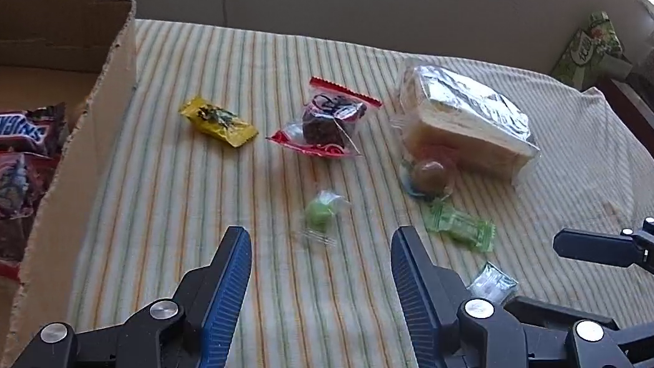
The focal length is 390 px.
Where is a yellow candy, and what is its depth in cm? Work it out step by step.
Position in the image: (212, 120)
Edge pixels: (184, 105), (250, 139)
Span in pixels = sqrt((250 - 184)^2 + (139 - 105)^2) = 74 px
True span ≈ 4.8 cm
Distance from the camera = focal length * true span / span in pixels = 390 * 4.8 / 74 = 25.3 cm
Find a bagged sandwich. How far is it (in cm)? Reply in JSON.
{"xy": [448, 109], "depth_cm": 25.4}
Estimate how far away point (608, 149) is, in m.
0.371
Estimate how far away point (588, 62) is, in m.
0.813
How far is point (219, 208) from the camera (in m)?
0.200
